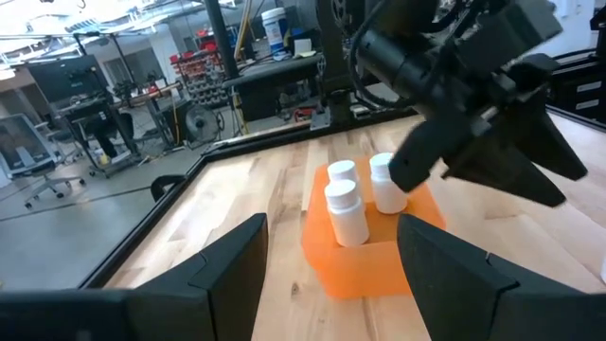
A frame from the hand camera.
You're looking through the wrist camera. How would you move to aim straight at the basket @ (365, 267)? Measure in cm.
4.3 right; 11.7 down

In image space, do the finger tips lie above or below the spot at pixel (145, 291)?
above

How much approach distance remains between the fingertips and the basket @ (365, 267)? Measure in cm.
13.3

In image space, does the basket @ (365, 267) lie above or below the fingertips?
below

